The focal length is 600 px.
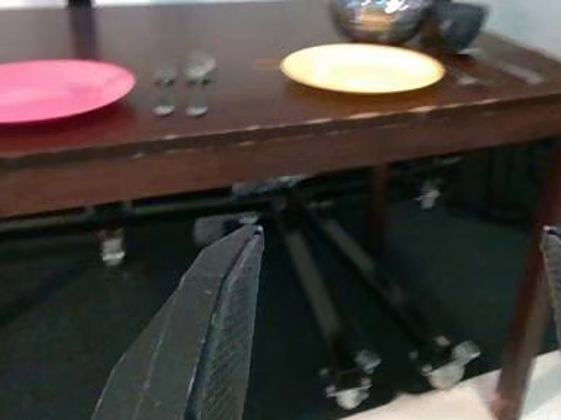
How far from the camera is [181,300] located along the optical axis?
0.084 m

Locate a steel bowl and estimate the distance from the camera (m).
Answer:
(378, 12), 0.830 m

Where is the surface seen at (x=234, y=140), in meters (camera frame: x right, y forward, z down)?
(-0.044, 0.576, -0.068)

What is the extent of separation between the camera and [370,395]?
3.425ft

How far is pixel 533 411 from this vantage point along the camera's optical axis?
3.301ft

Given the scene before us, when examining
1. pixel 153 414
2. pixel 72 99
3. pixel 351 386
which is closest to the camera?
pixel 153 414

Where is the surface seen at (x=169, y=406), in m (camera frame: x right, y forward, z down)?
(-0.012, 0.069, 0.022)

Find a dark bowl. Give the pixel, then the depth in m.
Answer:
[458,21], 0.804 m

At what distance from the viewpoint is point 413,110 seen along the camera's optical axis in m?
0.625

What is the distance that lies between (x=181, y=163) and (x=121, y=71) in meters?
0.178

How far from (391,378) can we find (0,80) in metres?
0.780

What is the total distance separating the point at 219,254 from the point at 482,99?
625 millimetres

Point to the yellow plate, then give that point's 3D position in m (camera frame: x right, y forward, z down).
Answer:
[362, 66], at (0.103, 0.735, -0.181)

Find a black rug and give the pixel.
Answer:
[44, 411]

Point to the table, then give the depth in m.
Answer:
(307, 140), 0.605 m

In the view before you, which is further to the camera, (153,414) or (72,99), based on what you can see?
(72,99)

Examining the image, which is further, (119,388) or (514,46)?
(514,46)

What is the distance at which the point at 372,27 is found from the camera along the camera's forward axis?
82.4 centimetres

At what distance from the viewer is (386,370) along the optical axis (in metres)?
1.079

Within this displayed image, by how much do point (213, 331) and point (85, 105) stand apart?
56.9 cm

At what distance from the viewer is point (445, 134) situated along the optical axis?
0.663 m

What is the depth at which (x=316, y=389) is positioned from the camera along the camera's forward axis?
3.481ft
